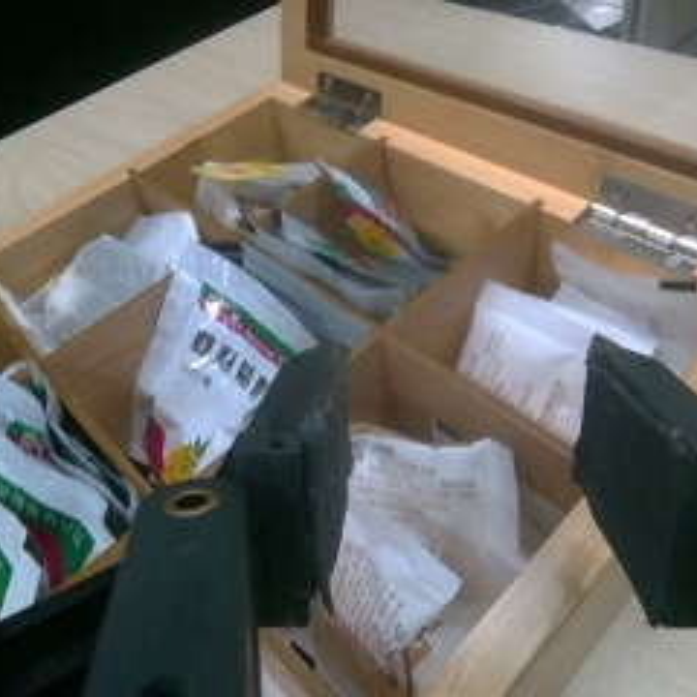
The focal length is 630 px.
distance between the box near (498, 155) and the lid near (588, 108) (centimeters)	3.3
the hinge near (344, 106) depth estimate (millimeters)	256
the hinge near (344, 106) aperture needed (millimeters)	19
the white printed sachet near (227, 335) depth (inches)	7.4
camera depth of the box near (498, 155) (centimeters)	21.6
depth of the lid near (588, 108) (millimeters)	196
